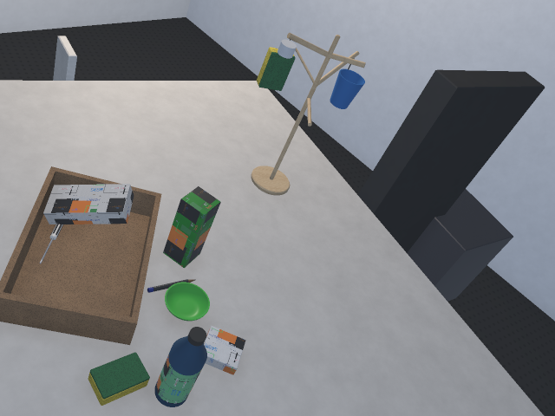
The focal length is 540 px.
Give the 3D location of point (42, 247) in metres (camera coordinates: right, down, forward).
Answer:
(-0.508, 0.085, 1.157)

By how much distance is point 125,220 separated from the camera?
1.189 meters

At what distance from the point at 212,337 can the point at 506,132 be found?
5.453 feet

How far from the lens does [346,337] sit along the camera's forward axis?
1.292m

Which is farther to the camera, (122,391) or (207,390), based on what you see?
(207,390)

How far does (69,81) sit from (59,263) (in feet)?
2.343

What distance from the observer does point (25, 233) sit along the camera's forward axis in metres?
1.078

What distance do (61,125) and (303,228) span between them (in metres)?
0.725

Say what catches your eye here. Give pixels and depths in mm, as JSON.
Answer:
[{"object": "sponge", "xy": [118, 378], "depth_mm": 979}, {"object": "bowl", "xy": [186, 301], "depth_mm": 1193}, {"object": "box", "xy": [89, 204], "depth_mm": 1185}]

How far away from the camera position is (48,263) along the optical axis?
3.714 feet

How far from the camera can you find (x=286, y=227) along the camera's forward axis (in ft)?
4.921

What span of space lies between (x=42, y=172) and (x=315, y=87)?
0.719 m

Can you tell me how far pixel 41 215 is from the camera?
1.187 meters

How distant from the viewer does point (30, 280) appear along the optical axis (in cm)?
108.9

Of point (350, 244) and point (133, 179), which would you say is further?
point (350, 244)

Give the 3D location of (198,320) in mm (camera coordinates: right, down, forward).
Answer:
(-172, 244, 1173)

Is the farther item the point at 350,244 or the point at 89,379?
the point at 350,244

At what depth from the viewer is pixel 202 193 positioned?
1.198m
